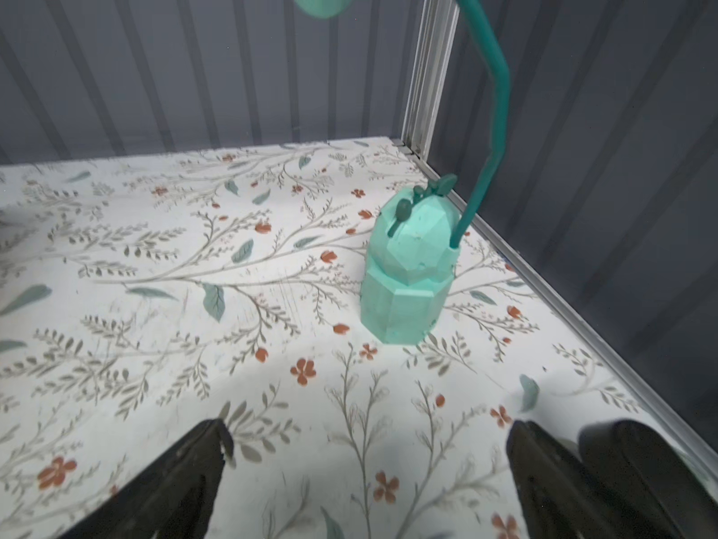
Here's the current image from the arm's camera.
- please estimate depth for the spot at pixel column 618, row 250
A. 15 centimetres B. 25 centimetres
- B.
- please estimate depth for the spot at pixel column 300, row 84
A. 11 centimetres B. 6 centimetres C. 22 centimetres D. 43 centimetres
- D.
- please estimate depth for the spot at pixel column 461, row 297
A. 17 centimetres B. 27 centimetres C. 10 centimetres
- B.
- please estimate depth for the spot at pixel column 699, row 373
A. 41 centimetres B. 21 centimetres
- B.
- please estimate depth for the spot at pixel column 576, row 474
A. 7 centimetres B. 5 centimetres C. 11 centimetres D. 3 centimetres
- A.
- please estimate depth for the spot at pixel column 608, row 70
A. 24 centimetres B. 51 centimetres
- A.
